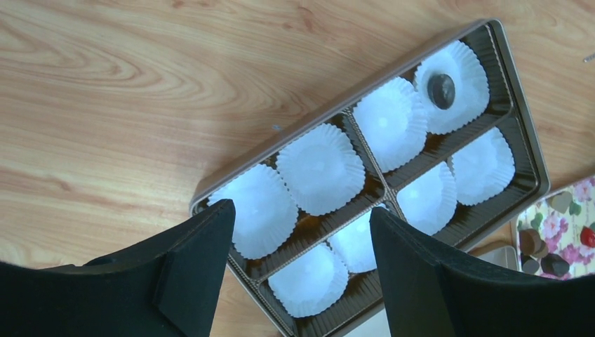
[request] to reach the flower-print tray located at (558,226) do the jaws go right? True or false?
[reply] True
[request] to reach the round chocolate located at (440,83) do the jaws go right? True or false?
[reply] True
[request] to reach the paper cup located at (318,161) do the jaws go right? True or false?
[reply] True
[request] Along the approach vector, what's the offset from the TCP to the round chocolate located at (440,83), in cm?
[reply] Estimated 18.6 cm.
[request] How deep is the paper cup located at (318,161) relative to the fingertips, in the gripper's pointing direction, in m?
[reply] Approximately 0.128 m.
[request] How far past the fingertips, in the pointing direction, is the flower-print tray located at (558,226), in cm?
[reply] Still 13.1 cm.
